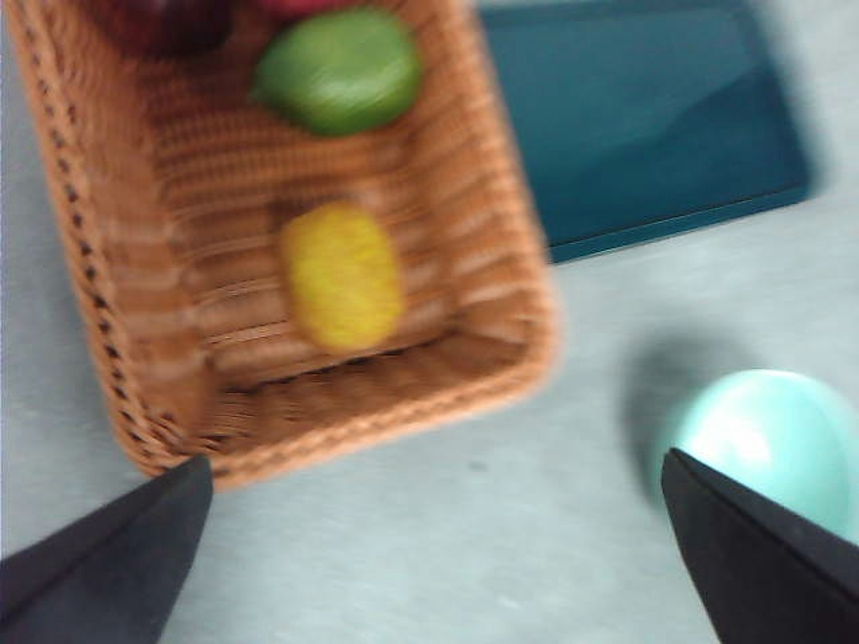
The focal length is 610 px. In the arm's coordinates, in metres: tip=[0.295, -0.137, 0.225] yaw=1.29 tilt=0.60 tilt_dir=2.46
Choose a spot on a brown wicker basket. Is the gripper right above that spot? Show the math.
Brown wicker basket: at (177, 177)
Spot straight below the gripper: (358, 455)
Error right in the image: about -0.086 m
Error up in the image: about 0.135 m
Image right, in the arm's axes = (cos(yaw), sin(yaw)) = (cos(1.29), sin(1.29)) = (0.277, 0.961)
Image up, in the arm's axes = (-sin(yaw), cos(yaw)) = (-0.961, 0.277)
Move = error right * image right + error up * image up = -0.086 * (0.277, 0.961) + 0.135 * (-0.961, 0.277) = (-0.154, -0.045) m
New position = tip + move = (0.295, -0.137) + (-0.154, -0.045) = (0.141, -0.182) m
Distance to move = sqrt((-0.154)^2 + (-0.045)^2) = 0.160 m
Lined up (within 0.02 m)? 0.160 >= 0.02, so no
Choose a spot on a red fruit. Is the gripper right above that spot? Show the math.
Red fruit: at (150, 27)
Spot straight below the gripper: (358, 455)
Error right in the image: about -0.093 m
Error up in the image: about 0.186 m
Image right, in the arm's axes = (cos(yaw), sin(yaw)) = (cos(1.29), sin(1.29)) = (0.277, 0.961)
Image up, in the arm's axes = (-sin(yaw), cos(yaw)) = (-0.961, 0.277)
Move = error right * image right + error up * image up = -0.093 * (0.277, 0.961) + 0.186 * (-0.961, 0.277) = (-0.205, -0.038) m
New position = tip + move = (0.295, -0.137) + (-0.205, -0.038) = (0.090, -0.175) m
Distance to move = sqrt((-0.205)^2 + (-0.038)^2) = 0.208 m
Lined up (within 0.02 m)? 0.208 >= 0.02, so no
